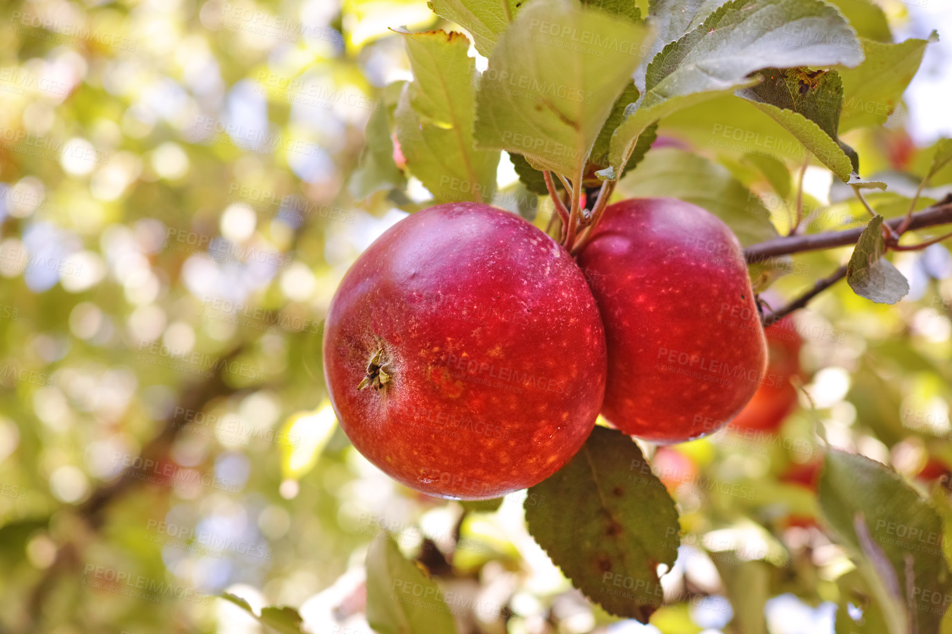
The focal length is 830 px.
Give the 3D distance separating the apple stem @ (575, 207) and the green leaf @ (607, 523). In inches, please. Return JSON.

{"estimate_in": 3.3}

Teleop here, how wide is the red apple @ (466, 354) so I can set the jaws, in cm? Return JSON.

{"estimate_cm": 6.4}

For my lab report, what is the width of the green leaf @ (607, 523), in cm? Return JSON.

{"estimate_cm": 3.7}

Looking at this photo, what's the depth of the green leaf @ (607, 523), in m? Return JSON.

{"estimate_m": 0.215}

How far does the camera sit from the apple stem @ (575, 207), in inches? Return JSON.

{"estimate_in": 7.7}

